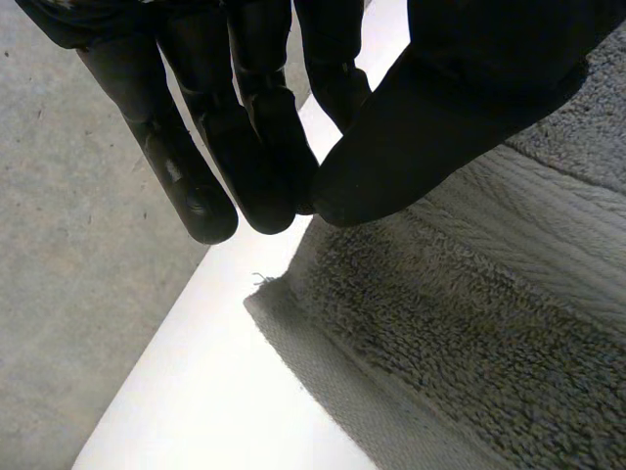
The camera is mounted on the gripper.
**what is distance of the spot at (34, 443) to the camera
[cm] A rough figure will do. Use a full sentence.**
The distance from the camera to the spot at (34, 443) is 48 centimetres.

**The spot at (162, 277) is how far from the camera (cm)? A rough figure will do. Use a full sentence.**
From the viewpoint of this photo, the spot at (162, 277) is 54 centimetres away.

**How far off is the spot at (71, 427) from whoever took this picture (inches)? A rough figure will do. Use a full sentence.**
In this image, the depth of the spot at (71, 427) is roughly 20 inches.

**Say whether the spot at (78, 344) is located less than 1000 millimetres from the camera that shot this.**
yes

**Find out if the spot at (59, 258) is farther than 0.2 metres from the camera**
yes

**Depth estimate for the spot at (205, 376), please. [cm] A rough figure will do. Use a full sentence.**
Along the camera's viewing axis, the spot at (205, 376) is 37 centimetres out.

